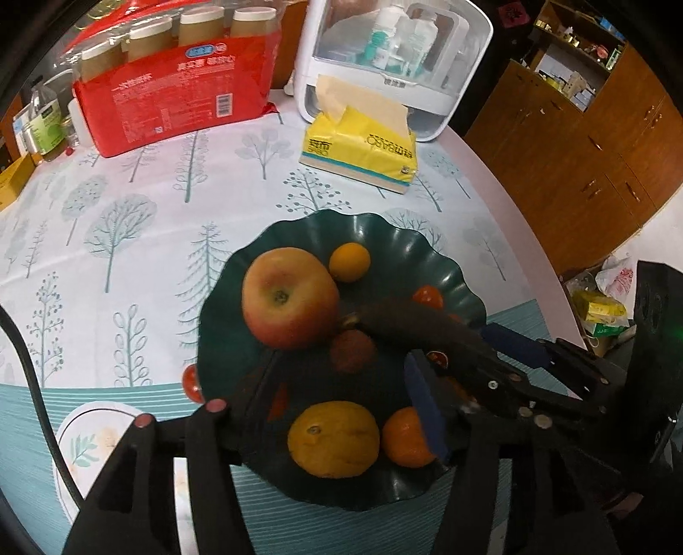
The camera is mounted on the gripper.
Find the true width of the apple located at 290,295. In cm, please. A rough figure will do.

~6 cm

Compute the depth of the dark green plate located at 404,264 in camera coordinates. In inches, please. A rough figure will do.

~9 in

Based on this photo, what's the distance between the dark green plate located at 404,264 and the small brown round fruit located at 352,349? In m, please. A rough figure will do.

~0.11 m

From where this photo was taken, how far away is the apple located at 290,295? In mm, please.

~152 mm

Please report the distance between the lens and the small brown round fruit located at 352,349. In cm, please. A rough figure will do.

~17 cm

